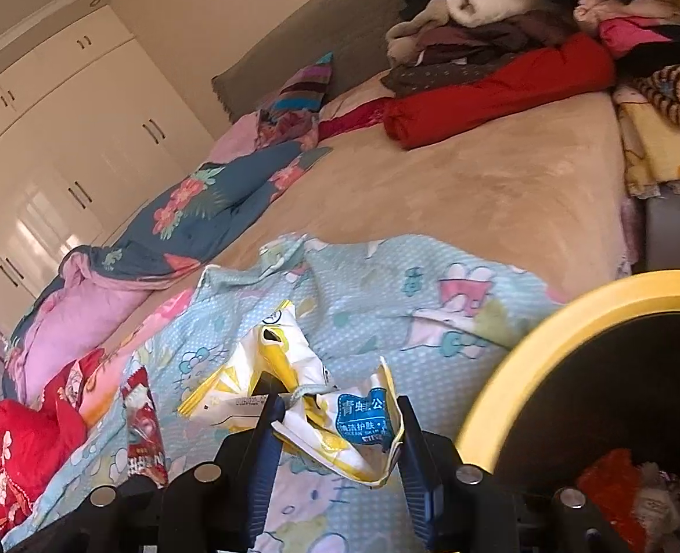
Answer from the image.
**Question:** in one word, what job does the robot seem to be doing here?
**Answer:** tidying

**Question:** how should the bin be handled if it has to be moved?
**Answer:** keep it upright so nothing spills

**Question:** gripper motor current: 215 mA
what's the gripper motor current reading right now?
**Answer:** 215 mA

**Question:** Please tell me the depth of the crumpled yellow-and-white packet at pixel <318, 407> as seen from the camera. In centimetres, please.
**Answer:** 11.4

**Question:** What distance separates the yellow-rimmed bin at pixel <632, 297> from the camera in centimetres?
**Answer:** 17.2

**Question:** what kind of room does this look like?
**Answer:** it looks like a bedroom, with a messy bed and white cupboards.

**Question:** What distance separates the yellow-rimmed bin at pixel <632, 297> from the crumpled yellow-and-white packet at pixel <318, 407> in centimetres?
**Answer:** 20.7

